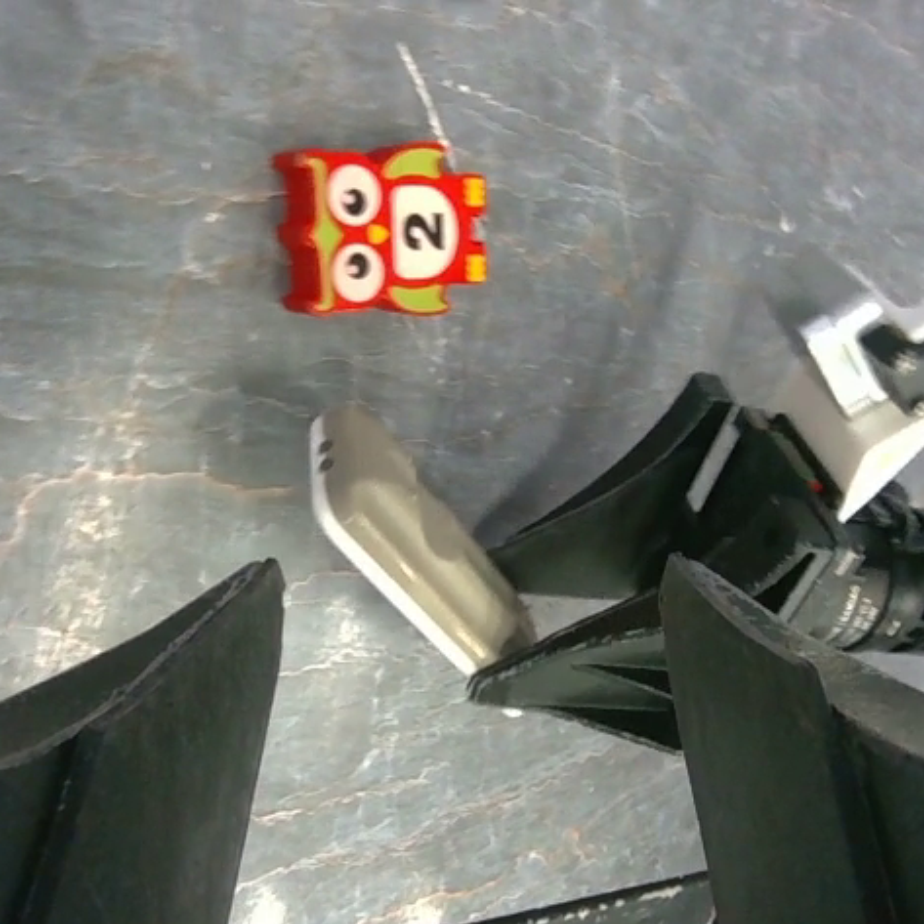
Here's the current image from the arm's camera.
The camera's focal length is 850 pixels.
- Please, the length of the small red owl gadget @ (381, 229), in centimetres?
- 6.8 centimetres.
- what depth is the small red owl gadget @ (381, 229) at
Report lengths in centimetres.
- 26.3 centimetres.
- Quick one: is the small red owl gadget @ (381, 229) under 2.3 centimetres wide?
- No.
